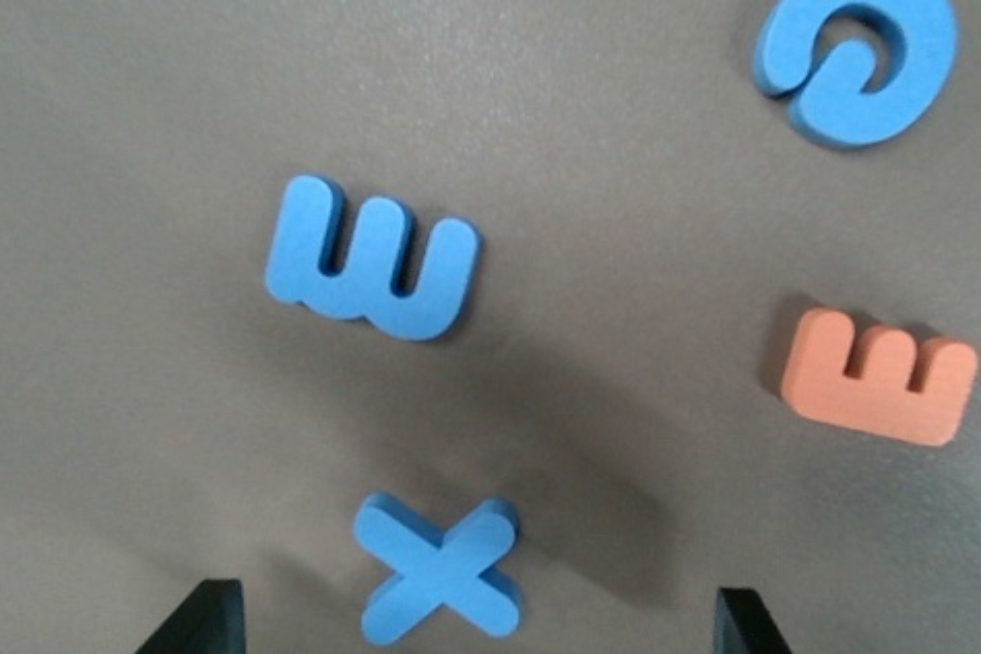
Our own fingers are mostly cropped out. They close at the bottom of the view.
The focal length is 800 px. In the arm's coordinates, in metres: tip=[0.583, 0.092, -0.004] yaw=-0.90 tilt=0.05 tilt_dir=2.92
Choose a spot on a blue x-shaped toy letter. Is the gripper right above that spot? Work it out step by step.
Blue x-shaped toy letter: at (445, 570)
Where the gripper would land: (480, 624)
Error right in the picture ≈ -0.007 m
Error up in the picture ≈ 0.014 m
Picture right, in the arm's axes = (cos(yaw), sin(yaw)) = (cos(-0.90), sin(-0.90)) = (0.622, -0.783)
Picture up, in the arm's axes = (-sin(yaw), cos(yaw)) = (0.783, 0.622)
Move = error right * picture right + error up * picture up = -0.007 * (0.622, -0.783) + 0.014 * (0.783, 0.622) = (0.007, 0.014) m
Target = tip + move = (0.583, 0.092) + (0.007, 0.014) = (0.590, 0.106) m
Length of the move = sqrt(0.007^2 + 0.014^2) = 0.016 m
Lined up (within 0.02 m)? 0.016 < 0.02, so yes
